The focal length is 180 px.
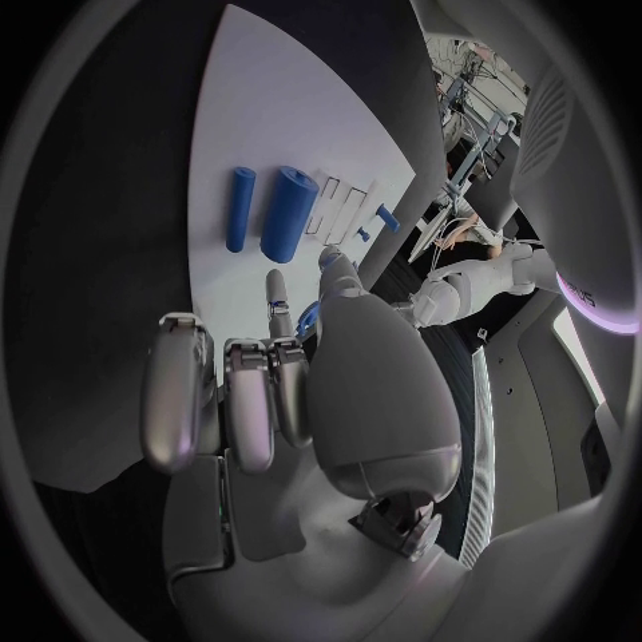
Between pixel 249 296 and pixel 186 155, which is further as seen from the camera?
pixel 249 296

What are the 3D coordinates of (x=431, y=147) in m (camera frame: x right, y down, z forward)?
(0.231, -0.277, 0.253)

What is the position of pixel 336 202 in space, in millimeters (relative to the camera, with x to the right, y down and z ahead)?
(21, -97, 171)

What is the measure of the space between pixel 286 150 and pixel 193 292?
11.9 centimetres

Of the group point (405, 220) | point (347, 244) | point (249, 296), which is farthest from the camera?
point (405, 220)

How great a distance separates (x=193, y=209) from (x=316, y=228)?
0.12 m

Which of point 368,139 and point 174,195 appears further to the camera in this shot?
point 368,139

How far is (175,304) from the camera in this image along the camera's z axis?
129mm

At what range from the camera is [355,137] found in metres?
0.14

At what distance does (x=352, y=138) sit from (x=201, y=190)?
140 mm

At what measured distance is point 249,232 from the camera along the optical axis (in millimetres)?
139

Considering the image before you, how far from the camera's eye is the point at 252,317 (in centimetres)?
23.0

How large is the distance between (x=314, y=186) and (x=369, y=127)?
0.10 meters

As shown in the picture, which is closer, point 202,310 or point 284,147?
point 284,147

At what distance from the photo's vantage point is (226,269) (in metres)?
0.15

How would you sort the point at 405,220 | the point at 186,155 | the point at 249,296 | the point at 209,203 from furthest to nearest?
the point at 405,220
the point at 249,296
the point at 209,203
the point at 186,155

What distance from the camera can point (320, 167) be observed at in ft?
0.47

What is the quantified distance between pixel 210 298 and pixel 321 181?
0.447 ft

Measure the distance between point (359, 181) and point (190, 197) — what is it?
186mm

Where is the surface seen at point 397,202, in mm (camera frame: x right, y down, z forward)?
(173, -199, 328)

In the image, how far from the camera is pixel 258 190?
0.386 feet

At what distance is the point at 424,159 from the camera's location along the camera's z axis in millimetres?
272

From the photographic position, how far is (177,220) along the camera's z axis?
3.54 inches
